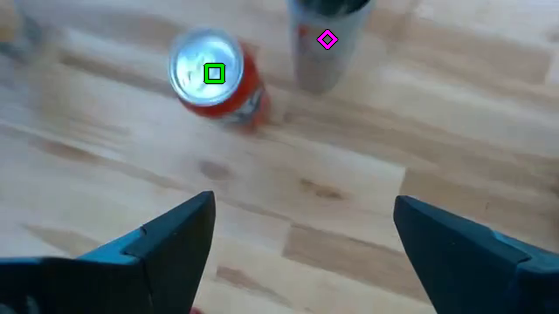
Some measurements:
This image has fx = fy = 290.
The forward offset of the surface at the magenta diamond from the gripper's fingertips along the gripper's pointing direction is 4.2 in.
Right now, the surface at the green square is 5.2 in from the gripper tips.
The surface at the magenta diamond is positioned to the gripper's right.
